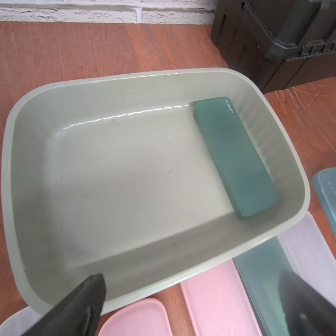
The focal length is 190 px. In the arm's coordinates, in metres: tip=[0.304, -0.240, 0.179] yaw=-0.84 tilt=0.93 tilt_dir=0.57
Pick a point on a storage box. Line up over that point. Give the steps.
Storage box: at (7, 163)
Where the gripper would land: (172, 272)
Error right in the image ~ -0.177 m
Error up in the image ~ 0.095 m
Image right, in the arm's axes = (cos(yaw), sin(yaw)) = (cos(-0.84), sin(-0.84)) = (0.667, -0.745)
Image up, in the arm's axes = (-sin(yaw), cos(yaw)) = (0.745, 0.667)
Move = error right * image right + error up * image up = -0.177 * (0.667, -0.745) + 0.095 * (0.745, 0.667) = (-0.047, 0.195) m
Goal = tip + move = (0.304, -0.240) + (-0.047, 0.195) = (0.257, -0.045) m
Distance to move = sqrt((-0.047)**2 + 0.195**2) = 0.201 m
Lined up before moving (within 0.02 m)? 0.201 >= 0.02, so no
